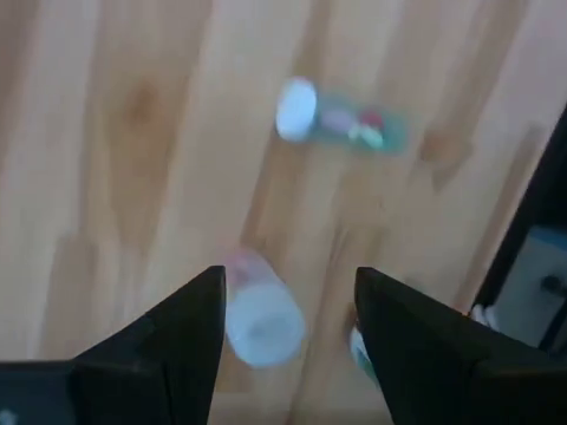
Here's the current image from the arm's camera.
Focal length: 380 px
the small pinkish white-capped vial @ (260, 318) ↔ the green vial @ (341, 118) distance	10.9 cm.
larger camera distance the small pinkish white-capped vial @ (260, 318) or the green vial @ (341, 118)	The green vial.
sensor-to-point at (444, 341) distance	6.6 cm.
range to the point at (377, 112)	21.0 cm.
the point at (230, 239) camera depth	20.1 cm.
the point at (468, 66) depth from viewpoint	22.2 cm.
